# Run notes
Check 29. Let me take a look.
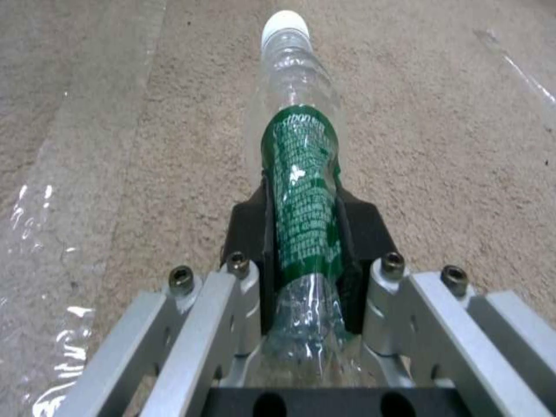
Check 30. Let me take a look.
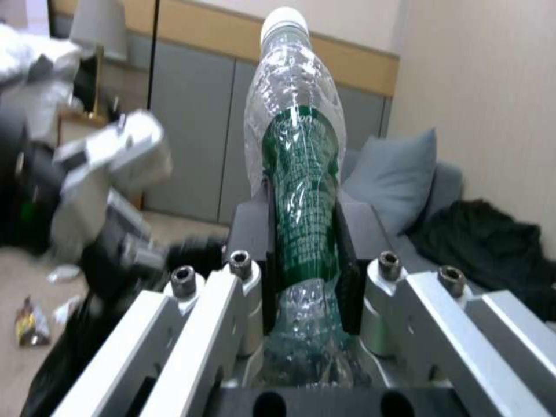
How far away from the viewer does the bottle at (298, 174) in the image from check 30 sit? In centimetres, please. 11.4 cm or so.
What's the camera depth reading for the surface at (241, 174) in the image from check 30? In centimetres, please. The surface at (241, 174) in the image from check 30 sits about 193.0 cm away.
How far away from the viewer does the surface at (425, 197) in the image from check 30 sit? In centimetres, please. 119.6 cm, roughly.
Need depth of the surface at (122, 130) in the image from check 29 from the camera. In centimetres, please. I'd estimate 19.5 cm.
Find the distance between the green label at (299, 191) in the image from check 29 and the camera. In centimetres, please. Depth: 10.5 cm.
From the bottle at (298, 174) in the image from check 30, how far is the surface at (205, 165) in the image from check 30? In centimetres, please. Around 184.2 cm.
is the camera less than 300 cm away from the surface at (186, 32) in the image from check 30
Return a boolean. true
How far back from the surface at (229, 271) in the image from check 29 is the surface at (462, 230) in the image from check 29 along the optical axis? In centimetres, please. Around 12.3 cm, I think.
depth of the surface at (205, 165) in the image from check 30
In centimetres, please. Maybe 187.6 cm.
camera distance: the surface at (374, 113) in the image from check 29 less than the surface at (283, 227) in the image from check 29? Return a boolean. false
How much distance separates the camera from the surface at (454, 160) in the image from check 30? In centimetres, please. About 129.9 cm from the camera.
